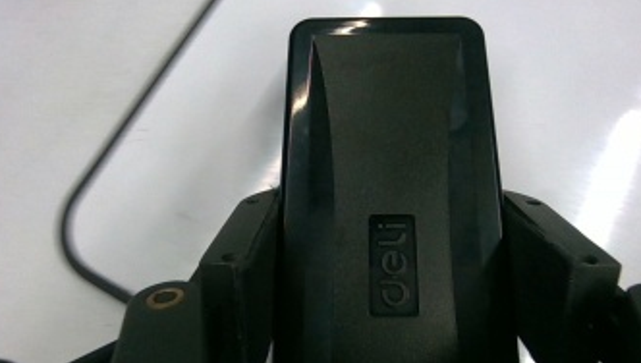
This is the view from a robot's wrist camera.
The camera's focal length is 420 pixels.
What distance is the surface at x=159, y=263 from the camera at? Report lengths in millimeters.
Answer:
Estimated at 125 millimeters.
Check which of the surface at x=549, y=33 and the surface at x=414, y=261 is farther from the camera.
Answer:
The surface at x=549, y=33 is further away.
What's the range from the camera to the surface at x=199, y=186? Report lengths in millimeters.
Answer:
It's roughly 131 millimeters from the lens.
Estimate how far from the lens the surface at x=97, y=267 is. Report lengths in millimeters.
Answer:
It's roughly 127 millimeters from the lens.
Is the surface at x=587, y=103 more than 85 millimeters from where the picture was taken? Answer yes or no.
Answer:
Yes.
